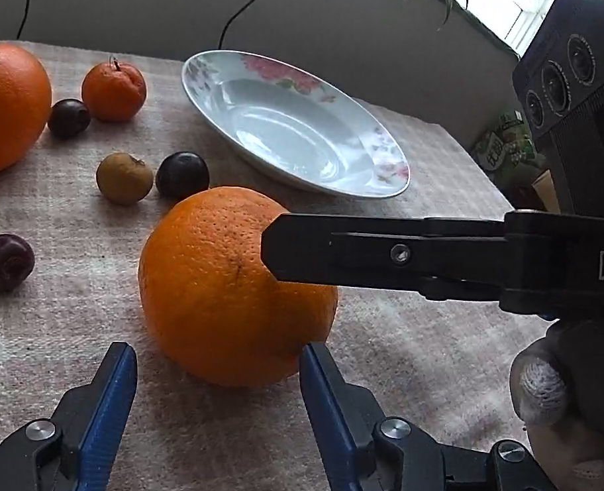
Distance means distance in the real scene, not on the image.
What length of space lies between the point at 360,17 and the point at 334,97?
11.01 inches

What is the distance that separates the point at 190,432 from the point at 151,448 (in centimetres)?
1.6

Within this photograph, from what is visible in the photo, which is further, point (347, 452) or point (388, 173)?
point (388, 173)

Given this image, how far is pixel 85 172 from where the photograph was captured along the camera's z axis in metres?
0.189

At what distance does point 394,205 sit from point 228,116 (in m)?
0.148

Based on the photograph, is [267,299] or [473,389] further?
[473,389]

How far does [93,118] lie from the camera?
22.1 cm

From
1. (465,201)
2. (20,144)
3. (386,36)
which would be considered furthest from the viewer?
(386,36)

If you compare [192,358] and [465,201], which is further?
[465,201]

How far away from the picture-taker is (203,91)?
10.25 inches

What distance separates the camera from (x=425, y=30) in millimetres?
600

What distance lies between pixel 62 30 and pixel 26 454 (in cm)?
45.9

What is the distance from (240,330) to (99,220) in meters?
0.102

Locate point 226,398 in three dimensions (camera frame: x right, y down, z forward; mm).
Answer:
(-27, 58, 145)

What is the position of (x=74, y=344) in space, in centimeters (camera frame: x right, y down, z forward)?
(-8.0, 3.6, 12.7)

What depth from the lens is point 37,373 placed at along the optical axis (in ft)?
0.367

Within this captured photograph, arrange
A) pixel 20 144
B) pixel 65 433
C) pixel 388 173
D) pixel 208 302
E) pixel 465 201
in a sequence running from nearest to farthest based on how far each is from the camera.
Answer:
pixel 65 433 → pixel 208 302 → pixel 20 144 → pixel 388 173 → pixel 465 201

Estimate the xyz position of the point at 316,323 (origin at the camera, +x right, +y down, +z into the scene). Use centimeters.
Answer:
(0.5, 2.5, 12.9)

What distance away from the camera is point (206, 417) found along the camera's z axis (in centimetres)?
13.6

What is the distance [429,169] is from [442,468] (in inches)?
15.83

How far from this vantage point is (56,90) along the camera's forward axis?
0.225 metres

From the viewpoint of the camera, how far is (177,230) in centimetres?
12.5

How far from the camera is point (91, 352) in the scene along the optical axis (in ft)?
0.423
